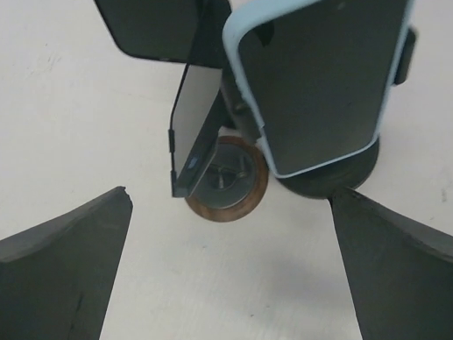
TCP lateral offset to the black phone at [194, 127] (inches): 1.0 to the left
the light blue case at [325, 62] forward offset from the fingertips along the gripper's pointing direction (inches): 1.7
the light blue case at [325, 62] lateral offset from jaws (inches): 1.6 to the right
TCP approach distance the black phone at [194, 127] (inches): 3.2
